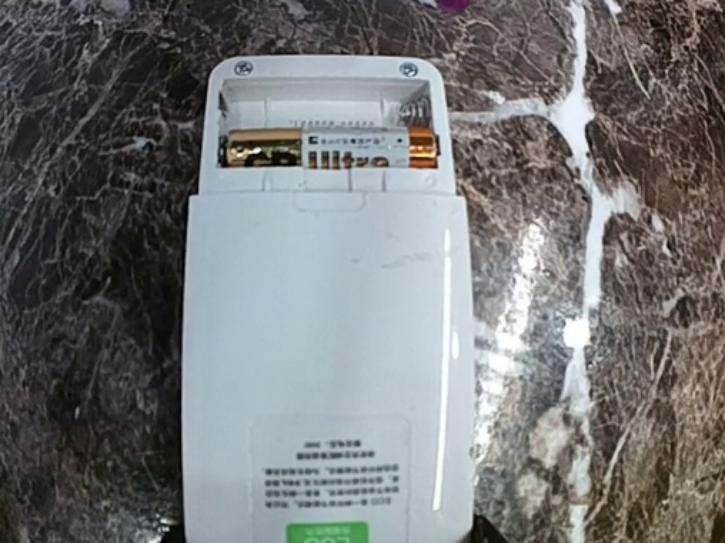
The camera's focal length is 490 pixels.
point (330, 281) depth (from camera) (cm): 8.9
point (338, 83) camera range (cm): 10.2
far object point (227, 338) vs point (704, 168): point (704, 168)
